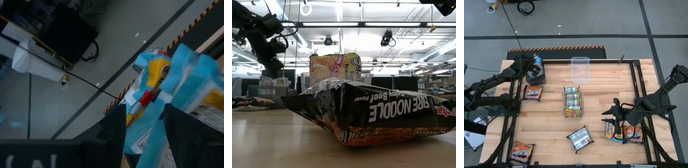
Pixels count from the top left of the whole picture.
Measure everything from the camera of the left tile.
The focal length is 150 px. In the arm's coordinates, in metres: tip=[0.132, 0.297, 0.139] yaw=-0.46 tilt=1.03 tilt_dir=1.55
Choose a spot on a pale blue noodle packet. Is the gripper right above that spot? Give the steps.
Pale blue noodle packet: pixel (194, 84)
Spot straight below the gripper: (202, 142)
Error right in the picture: about 0.031 m, ignoring height (the point only appears left of the landing spot because of the viewpoint)
Error up in the picture: about 0.024 m
Picture right, in the arm's axes = (cos(yaw), sin(yaw)) = (cos(-0.46), sin(-0.46)) = (0.896, -0.444)
Picture up, in the arm's axes = (-sin(yaw), cos(yaw)) = (0.444, 0.896)
Move = error right * picture right + error up * picture up = 0.031 * (0.896, -0.444) + 0.024 * (0.444, 0.896) = (0.038, 0.008) m
New position = tip + move = (0.132, 0.297) + (0.038, 0.008) = (0.170, 0.305) m
Length of the move = sqrt(0.038^2 + 0.008^2) = 0.039 m
Lined up (within 0.02 m)? 0.039 >= 0.02, so no
